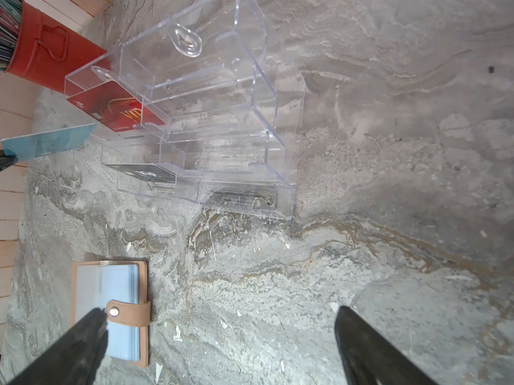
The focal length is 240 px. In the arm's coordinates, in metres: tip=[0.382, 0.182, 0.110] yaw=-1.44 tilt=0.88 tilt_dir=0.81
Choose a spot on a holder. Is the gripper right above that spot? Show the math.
Holder: pixel (113, 289)
Going straight down, the gripper lands at: (305, 281)
Error right in the picture ~ -0.233 m
Error up in the picture ~ -0.033 m
Picture right, in the arm's axes = (cos(yaw), sin(yaw)) = (cos(-1.44), sin(-1.44)) = (0.130, -0.991)
Picture up, in the arm's axes = (-sin(yaw), cos(yaw)) = (0.991, 0.130)
Move = error right * picture right + error up * picture up = -0.233 * (0.130, -0.991) + (-0.033) * (0.991, 0.130) = (-0.063, 0.227) m
Goal = tip + move = (0.382, 0.182) + (-0.063, 0.227) = (0.319, 0.409) m
Length of the move = sqrt((-0.063)**2 + 0.227**2) = 0.236 m
Lined up (within 0.02 m)? 0.236 >= 0.02, so no
